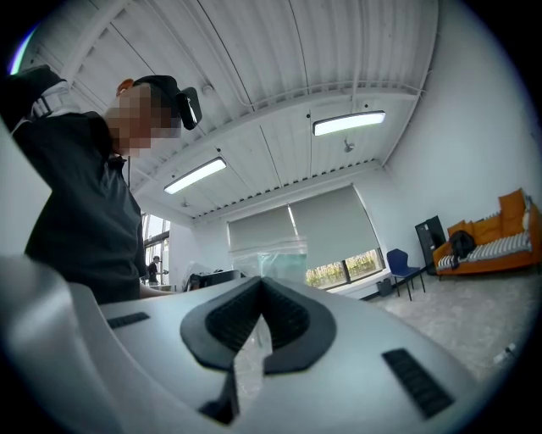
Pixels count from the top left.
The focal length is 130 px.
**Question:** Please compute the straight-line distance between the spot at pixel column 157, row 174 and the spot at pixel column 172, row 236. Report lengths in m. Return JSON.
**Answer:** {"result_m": 3.11}

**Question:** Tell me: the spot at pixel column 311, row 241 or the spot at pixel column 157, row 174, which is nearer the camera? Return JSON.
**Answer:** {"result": "spot at pixel column 157, row 174"}

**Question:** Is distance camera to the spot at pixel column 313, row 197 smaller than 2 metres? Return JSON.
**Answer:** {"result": false}

